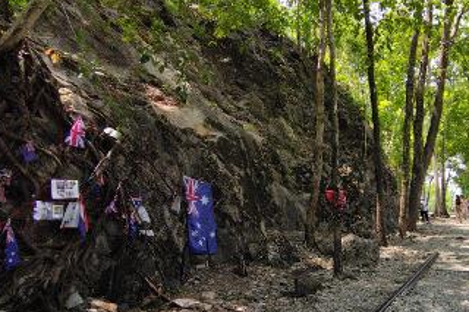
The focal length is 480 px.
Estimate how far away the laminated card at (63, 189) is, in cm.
603.9
